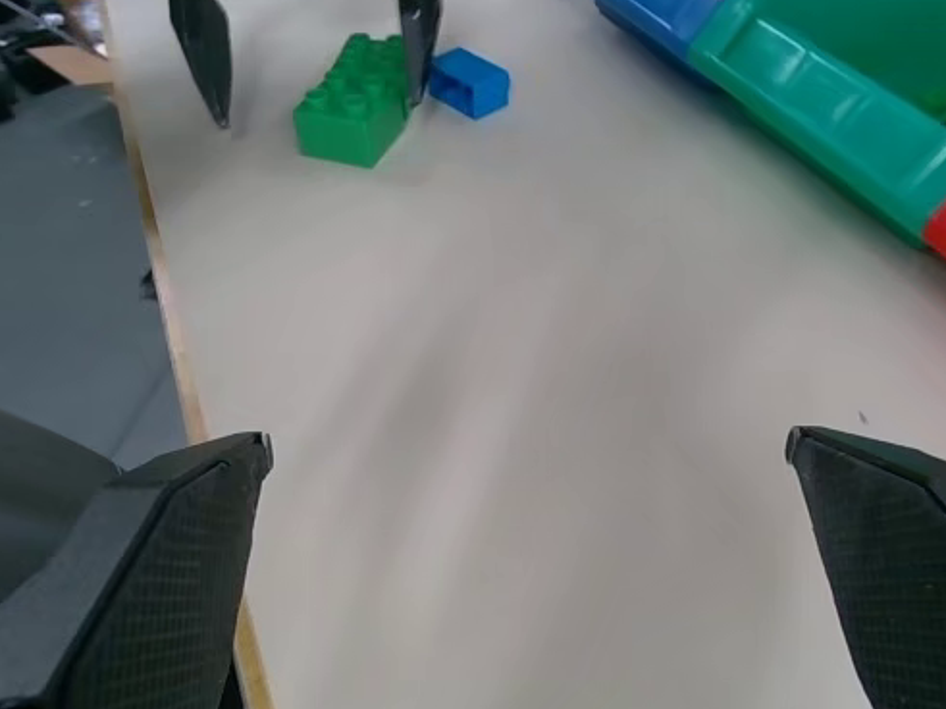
the green block seen at (347, 122) how wide about 0.041 metres
Camera distance of the small blue block seen at (467, 83)? about 0.298 metres
the depth at the green block seen at (347, 122)? about 0.272 metres
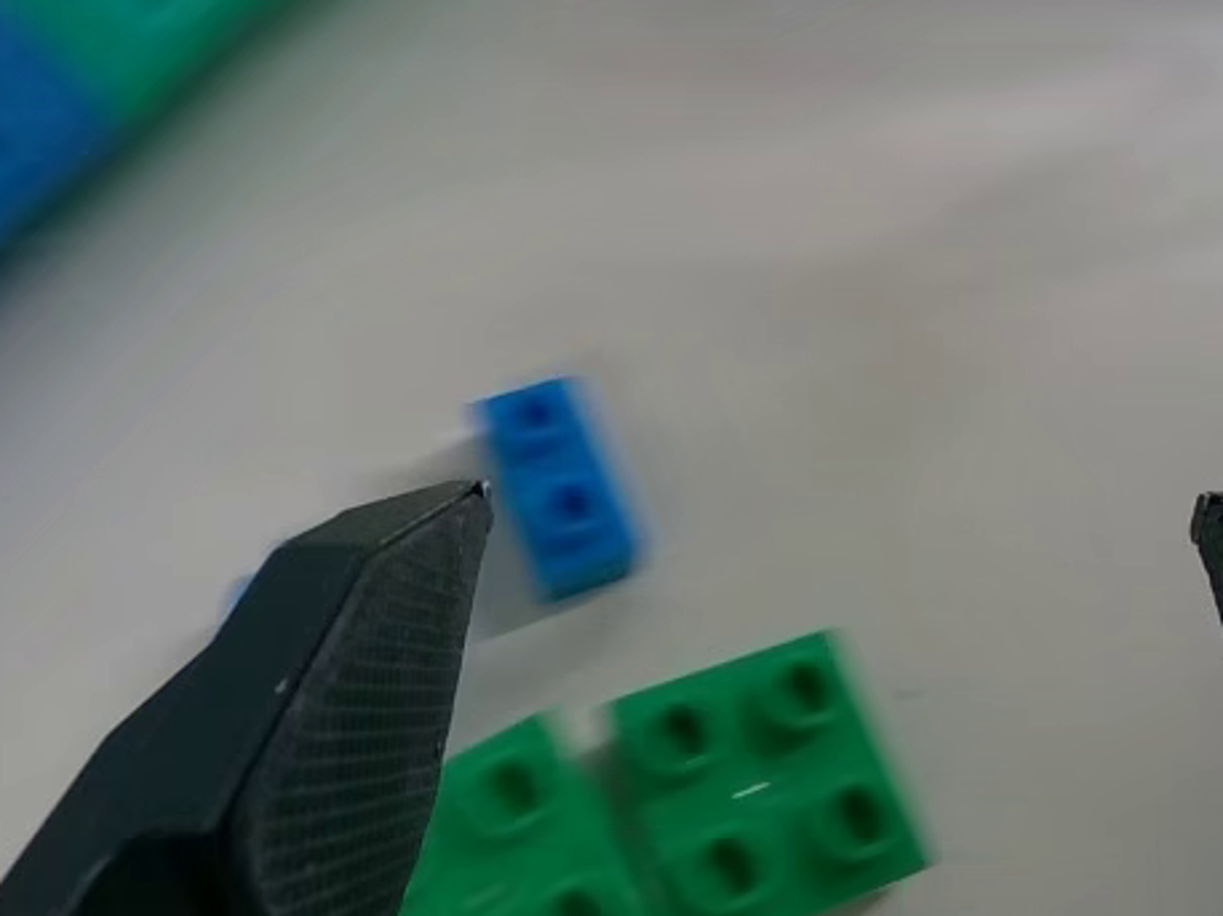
the small blue block seen at (562, 495) how wide about 0.015 metres
Camera distance of the green block seen at (767, 815)? about 0.129 metres
the depth at the small blue block seen at (562, 495)? about 0.151 metres
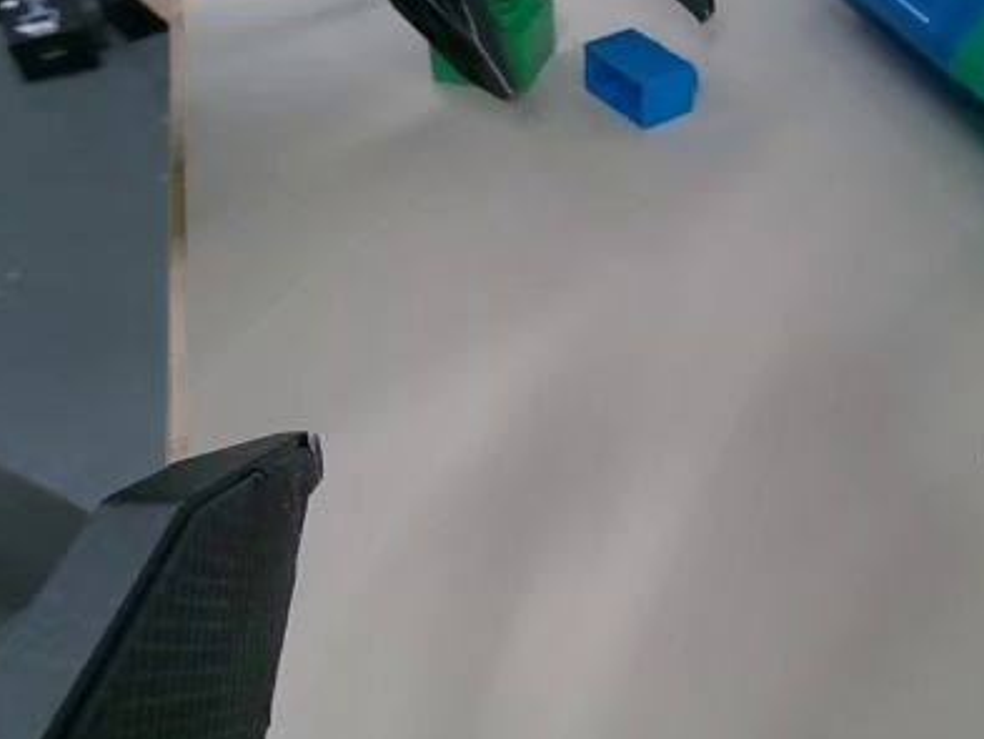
Camera distance of the small blue block seen at (647, 81)? about 0.276 metres
the depth at the green block seen at (524, 11)? about 0.292 metres
